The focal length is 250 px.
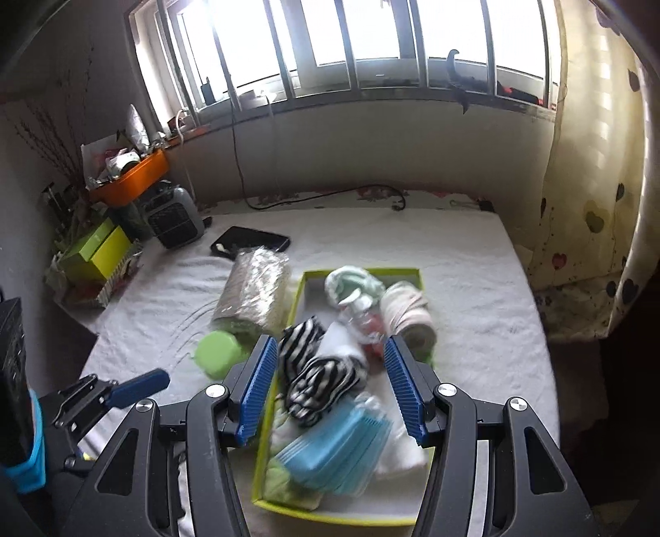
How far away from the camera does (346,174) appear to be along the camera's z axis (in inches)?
20.88

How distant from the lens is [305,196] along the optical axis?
0.55m

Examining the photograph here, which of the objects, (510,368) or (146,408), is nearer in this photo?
(146,408)

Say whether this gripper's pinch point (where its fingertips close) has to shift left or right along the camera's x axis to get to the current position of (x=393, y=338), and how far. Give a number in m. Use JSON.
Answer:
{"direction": "right", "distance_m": 0.029}

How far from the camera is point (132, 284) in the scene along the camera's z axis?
45.4 centimetres

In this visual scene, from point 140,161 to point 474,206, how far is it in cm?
83.2

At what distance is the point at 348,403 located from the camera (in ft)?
0.59

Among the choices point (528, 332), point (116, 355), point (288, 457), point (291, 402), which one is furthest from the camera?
point (116, 355)

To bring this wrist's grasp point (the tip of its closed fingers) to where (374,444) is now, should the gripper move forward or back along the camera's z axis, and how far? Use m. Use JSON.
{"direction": "forward", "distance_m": 0.042}

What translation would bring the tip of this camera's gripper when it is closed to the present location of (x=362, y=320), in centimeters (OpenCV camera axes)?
(3.2, 0.5, 11.3)

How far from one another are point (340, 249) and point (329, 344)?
0.666ft

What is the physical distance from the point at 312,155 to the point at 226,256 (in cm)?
28.9

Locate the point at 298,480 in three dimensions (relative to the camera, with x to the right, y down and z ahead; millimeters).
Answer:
(-23, 159, 152)

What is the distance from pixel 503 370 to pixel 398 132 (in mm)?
450

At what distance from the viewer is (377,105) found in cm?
40.6

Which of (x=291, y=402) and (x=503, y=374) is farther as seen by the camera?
(x=503, y=374)

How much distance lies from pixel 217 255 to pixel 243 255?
162mm

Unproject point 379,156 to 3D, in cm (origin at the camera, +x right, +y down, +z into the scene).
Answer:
(10.8, -25.2, 48.2)

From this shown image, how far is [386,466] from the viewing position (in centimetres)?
16.9

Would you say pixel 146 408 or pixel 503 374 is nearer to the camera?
pixel 146 408

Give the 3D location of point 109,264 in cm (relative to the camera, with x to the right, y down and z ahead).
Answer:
(-57.5, -3.5, 48.4)

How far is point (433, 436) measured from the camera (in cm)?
6.2

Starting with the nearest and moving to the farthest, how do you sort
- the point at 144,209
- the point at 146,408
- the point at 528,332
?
the point at 146,408
the point at 528,332
the point at 144,209

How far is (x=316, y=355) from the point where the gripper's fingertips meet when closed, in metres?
0.11

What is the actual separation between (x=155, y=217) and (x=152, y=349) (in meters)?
0.27

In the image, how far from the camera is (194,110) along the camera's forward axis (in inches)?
19.28

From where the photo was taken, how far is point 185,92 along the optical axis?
1.449 ft
